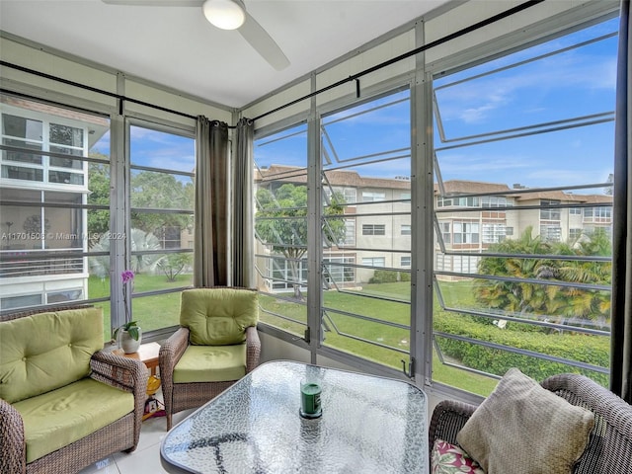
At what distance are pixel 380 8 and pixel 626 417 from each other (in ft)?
7.94

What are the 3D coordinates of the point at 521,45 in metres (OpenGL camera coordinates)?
(1.20, 1.11, -1.74)

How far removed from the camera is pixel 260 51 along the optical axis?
1852 mm

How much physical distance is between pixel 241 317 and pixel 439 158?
2161 millimetres

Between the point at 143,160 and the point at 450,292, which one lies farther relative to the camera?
the point at 143,160

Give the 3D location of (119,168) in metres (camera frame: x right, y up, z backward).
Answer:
(-1.83, 0.64, -2.79)

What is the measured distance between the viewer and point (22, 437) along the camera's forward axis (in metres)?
1.46

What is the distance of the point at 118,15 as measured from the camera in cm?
204

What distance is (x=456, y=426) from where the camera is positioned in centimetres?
144

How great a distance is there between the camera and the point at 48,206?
2426 millimetres

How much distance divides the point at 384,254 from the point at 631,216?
4.55 ft

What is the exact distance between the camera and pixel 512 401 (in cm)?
126

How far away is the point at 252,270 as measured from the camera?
11.0 ft

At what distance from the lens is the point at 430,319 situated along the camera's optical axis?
206 cm

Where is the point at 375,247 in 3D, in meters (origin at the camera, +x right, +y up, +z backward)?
(0.49, -0.09, -2.45)

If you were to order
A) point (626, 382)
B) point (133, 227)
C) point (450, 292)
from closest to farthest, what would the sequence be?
point (626, 382) → point (450, 292) → point (133, 227)

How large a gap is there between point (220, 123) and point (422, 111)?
2.29 m

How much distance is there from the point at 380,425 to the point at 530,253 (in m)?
1.28

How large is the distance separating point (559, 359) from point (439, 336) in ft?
2.08

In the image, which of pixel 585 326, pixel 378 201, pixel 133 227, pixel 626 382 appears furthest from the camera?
pixel 133 227

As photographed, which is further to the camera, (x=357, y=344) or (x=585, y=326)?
(x=357, y=344)

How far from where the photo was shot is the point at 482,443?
126 cm

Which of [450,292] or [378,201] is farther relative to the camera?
[378,201]
